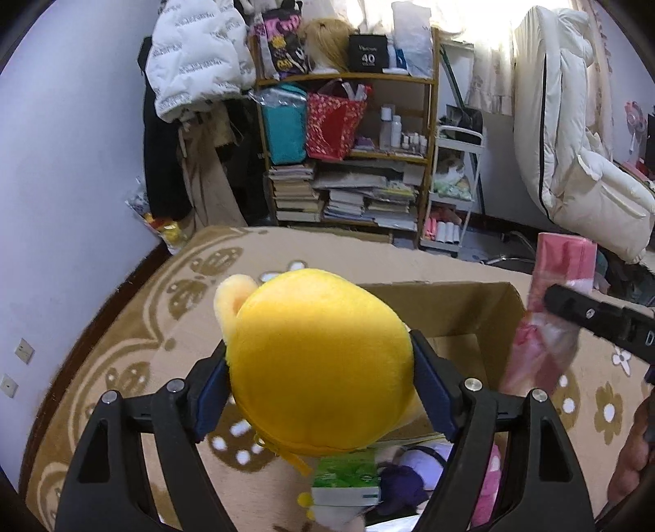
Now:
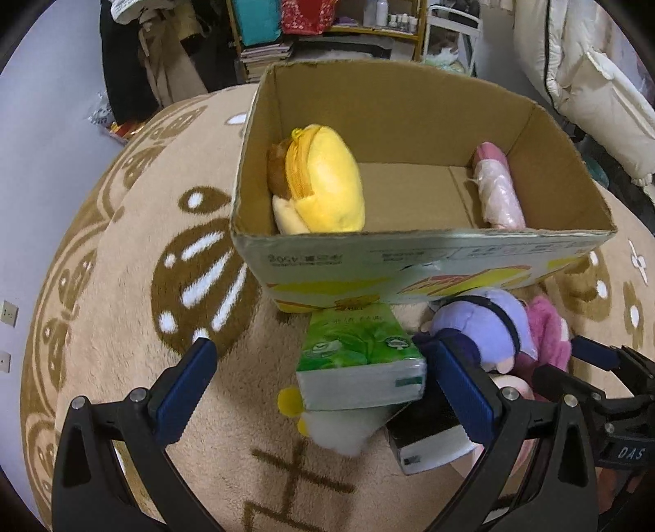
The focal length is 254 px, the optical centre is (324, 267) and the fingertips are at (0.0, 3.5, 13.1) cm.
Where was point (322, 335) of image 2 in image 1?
[327, 469]
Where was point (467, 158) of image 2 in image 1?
[449, 330]
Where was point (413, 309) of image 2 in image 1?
[390, 449]
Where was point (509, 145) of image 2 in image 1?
[484, 316]
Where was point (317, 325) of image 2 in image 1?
[325, 461]
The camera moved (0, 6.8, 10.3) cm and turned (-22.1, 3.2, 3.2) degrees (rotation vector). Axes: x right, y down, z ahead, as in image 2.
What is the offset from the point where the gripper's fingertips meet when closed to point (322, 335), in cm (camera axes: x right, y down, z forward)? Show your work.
Same point in image 1: (327, 469)
Lens distortion: too large to triangulate
Depth ~ 12.1 cm
Right of the camera ~ -0.1 cm
Down from the camera ~ 3.4 cm
Offset = (right, down, depth) - fingertips = (-0.1, 3.4, 12.1) - (0.0, 3.5, 13.1) = (-0.1, -0.1, -1.0) cm
Would the fingertips close on that exact spot? yes
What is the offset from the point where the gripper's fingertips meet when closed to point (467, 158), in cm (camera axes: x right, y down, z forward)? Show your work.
Same point in image 1: (449, 330)
Lens distortion: too large to triangulate
Depth ~ 21.7 cm
Right of the camera ~ 15.1 cm
Down from the camera ~ -11.4 cm
Offset = (right, down, depth) - fingertips = (15.1, -11.4, 21.7) - (0.0, 3.5, 13.1) = (15.1, -14.9, 8.6) cm
Would the fingertips close on that exact spot? no
